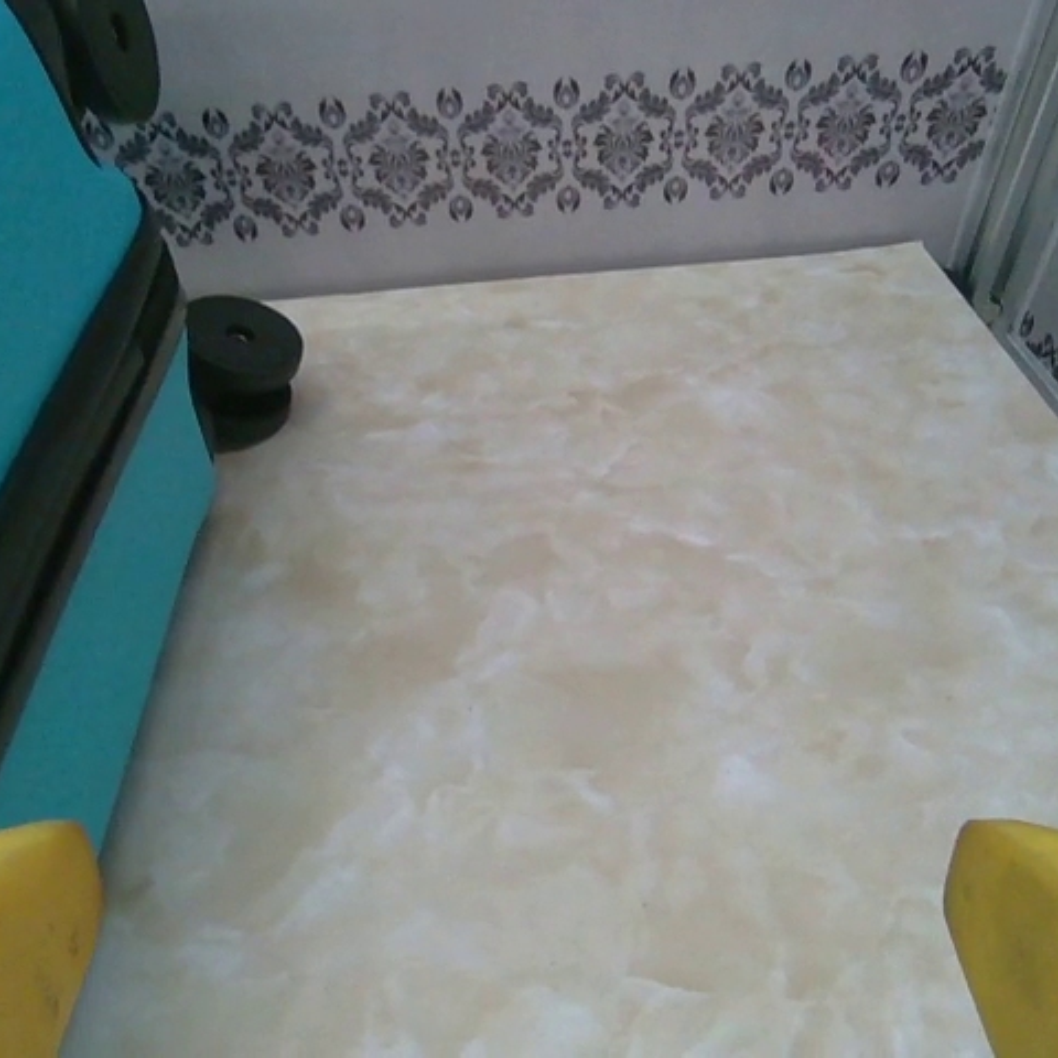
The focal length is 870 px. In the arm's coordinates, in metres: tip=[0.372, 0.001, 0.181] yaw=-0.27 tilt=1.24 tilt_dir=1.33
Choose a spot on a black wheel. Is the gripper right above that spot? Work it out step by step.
Black wheel: pixel (245, 347)
Going straight down, the gripper lands: below the image
Offset right in the image ≈ -0.131 m
Offset up in the image ≈ 0.297 m
Image right, in the arm's axes = (cos(yaw), sin(yaw)) = (cos(-0.27), sin(-0.27)) = (0.964, -0.267)
Image up, in the arm's axes = (-sin(yaw), cos(yaw)) = (0.267, 0.964)
Move = offset right · image right + offset up · image up = -0.131 · (0.964, -0.267) + 0.297 · (0.267, 0.964) = (-0.047, 0.321) m
Goal = tip + move = (0.372, 0.001) + (-0.047, 0.321) = (0.325, 0.322) m
Length of the move = √((-0.047)² + 0.321²) = 0.324 m
Lined up (within 0.02 m)? 0.324 ≥ 0.02, so no
